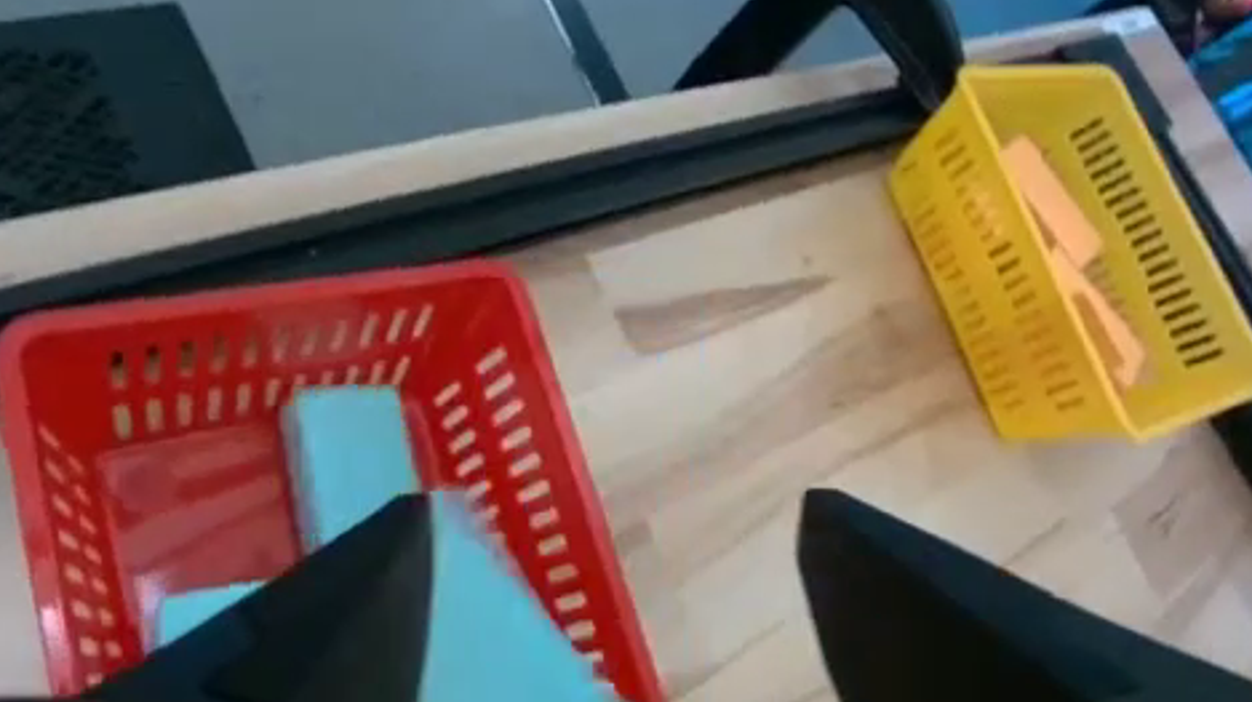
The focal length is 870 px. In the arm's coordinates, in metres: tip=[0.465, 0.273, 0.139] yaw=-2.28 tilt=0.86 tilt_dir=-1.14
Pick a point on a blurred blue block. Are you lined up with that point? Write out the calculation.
Blurred blue block: pixel (473, 615)
Where the gripper would land if lowered vertically: (349, 650)
Error right in the picture ~ 0.017 m
Error up in the picture ~ 0.004 m
Picture right, in the arm's axes = (cos(yaw), sin(yaw)) = (cos(-2.28), sin(-2.28)) = (-0.651, -0.759)
Picture up, in the arm's axes = (-sin(yaw), cos(yaw)) = (0.759, -0.651)
Move = error right * picture right + error up * picture up = 0.017 * (-0.651, -0.759) + 0.004 * (0.759, -0.651) = (-0.008, -0.016) m
New position = tip + move = (0.465, 0.273) + (-0.008, -0.016) = (0.457, 0.257) m
Distance to move = sqrt((-0.008)**2 + (-0.016)**2) = 0.018 m
Lined up (within 0.02 m)? 0.018 < 0.02, so yes
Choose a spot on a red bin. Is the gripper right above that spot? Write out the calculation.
Red bin: pixel (556, 471)
Where the gripper would land if lowered vertically: (349, 650)
Error right in the picture ~ 0.034 m
Error up in the picture ~ 0.037 m
Picture right, in the arm's axes = (cos(yaw), sin(yaw)) = (cos(-2.28), sin(-2.28)) = (-0.651, -0.759)
Picture up, in the arm's axes = (-sin(yaw), cos(yaw)) = (0.759, -0.651)
Move = error right * picture right + error up * picture up = 0.034 * (-0.651, -0.759) + 0.037 * (0.759, -0.651) = (0.006, -0.050) m
New position = tip + move = (0.465, 0.273) + (0.006, -0.050) = (0.471, 0.223) m
Distance to move = sqrt(0.006**2 + (-0.050)**2) = 0.050 m
Lined up (within 0.02 m)? 0.050 >= 0.02, so no
